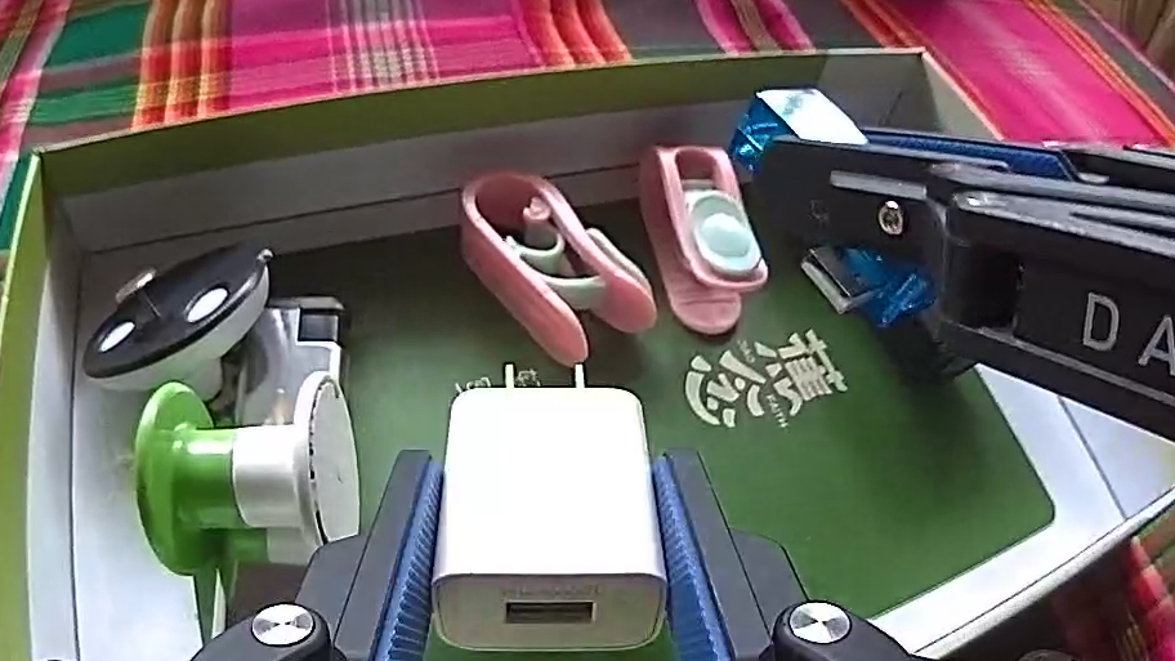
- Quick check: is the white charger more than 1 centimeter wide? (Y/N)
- Y
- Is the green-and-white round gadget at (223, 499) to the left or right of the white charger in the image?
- Left
